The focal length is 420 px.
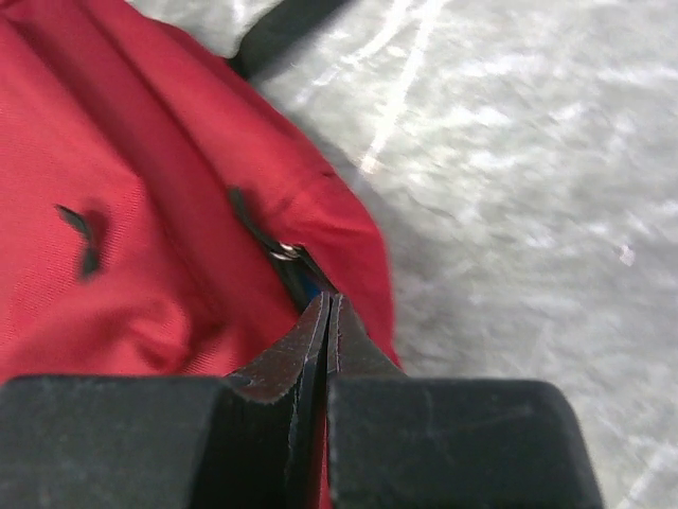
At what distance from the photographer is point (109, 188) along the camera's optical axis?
18.7cm

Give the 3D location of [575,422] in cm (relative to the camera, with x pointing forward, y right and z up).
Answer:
(3.3, 1.8, -1.3)

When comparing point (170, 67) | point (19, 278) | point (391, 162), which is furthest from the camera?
point (391, 162)

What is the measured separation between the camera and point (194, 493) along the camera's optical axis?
30 mm

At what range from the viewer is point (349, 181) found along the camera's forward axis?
26.5 cm

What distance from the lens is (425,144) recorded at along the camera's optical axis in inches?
9.87

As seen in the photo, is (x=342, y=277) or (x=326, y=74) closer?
(x=342, y=277)

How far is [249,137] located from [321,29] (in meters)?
0.094

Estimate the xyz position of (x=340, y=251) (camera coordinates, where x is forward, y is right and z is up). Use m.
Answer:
(0.214, -0.004, 0.000)

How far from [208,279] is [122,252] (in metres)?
0.038

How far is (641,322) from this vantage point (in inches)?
9.04

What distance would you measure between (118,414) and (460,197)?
0.237 meters

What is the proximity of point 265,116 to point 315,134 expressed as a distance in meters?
0.042

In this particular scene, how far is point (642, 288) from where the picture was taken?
0.748 feet

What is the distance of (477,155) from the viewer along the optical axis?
24.4 cm

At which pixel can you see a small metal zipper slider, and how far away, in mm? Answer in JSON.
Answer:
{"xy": [284, 251], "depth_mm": 213}

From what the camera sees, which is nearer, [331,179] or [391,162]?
[331,179]

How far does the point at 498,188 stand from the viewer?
0.795 feet
